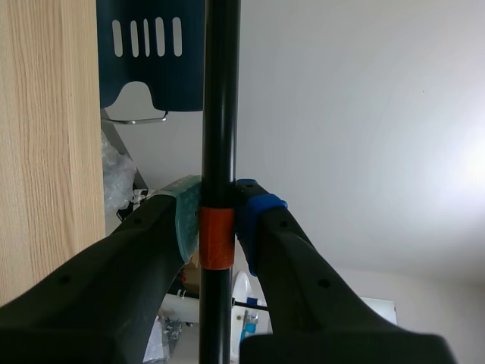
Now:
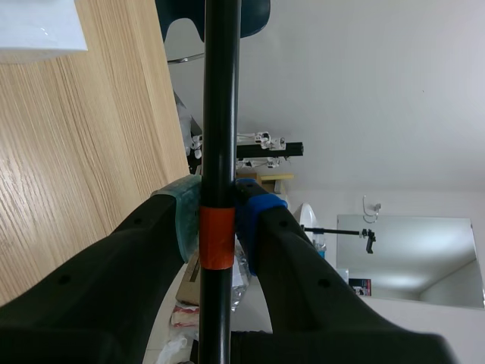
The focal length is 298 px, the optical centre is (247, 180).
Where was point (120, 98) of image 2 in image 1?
[31, 170]
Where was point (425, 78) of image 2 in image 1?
[358, 170]
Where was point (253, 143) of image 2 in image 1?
hidden
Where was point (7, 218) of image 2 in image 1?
out of view
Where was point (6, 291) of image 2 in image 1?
out of view
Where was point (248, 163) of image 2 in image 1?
hidden
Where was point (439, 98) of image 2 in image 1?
[369, 188]
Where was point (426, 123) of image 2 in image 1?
[358, 209]
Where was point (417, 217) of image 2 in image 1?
hidden
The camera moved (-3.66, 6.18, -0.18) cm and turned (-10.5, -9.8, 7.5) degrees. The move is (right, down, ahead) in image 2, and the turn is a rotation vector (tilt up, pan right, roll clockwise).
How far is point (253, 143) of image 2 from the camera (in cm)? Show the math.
Same point in image 1: hidden, so can't triangulate
Depth by eye ~ 175.4 cm
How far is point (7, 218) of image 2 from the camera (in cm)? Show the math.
Same point in image 1: out of view, so can't triangulate
Depth by eye ~ 27.8 cm
